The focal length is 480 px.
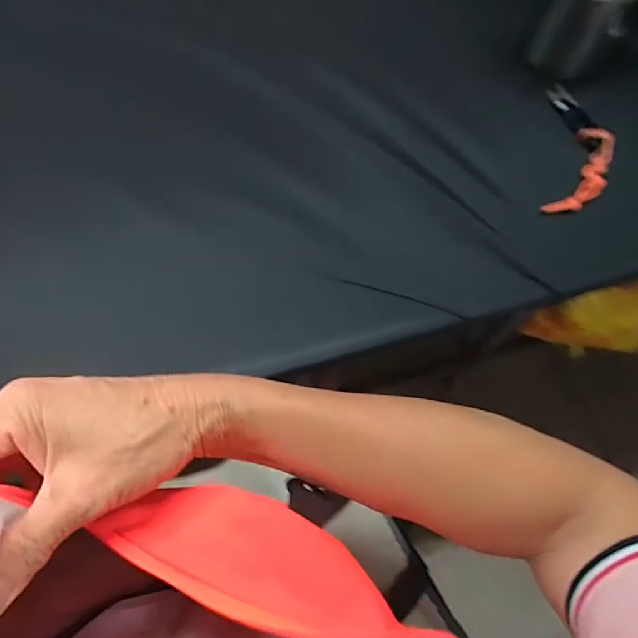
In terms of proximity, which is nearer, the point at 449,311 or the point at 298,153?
the point at 449,311

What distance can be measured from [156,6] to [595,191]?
66.2cm

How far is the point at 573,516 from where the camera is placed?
234 mm

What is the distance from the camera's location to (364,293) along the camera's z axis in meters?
0.48

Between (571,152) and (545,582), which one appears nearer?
(545,582)

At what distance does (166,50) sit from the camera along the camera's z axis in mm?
713

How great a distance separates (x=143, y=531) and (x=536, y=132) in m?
0.50

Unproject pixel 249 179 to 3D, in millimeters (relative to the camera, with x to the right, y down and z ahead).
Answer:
(-81, -161, 554)

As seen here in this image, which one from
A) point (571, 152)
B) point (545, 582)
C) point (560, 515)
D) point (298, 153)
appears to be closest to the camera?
point (560, 515)

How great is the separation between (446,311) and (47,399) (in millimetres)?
316

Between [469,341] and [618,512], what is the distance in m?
0.66

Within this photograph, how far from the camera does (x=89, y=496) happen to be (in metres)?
0.20

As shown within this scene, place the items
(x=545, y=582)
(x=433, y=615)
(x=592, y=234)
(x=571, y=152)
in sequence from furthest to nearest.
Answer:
(x=592, y=234) > (x=571, y=152) > (x=433, y=615) > (x=545, y=582)

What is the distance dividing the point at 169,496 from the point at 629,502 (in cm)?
23.7

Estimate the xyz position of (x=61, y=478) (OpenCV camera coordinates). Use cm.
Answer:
(-11.3, 7.0, 21.0)

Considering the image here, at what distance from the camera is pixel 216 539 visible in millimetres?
233

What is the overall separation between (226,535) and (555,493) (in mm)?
162

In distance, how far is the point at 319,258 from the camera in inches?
20.48

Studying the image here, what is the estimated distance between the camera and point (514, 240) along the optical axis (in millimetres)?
452

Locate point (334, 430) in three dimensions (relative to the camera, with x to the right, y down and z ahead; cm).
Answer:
(0.8, 5.8, 25.0)

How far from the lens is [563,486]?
236 millimetres

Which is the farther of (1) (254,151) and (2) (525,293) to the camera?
(1) (254,151)

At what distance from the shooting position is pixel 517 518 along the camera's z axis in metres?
0.24
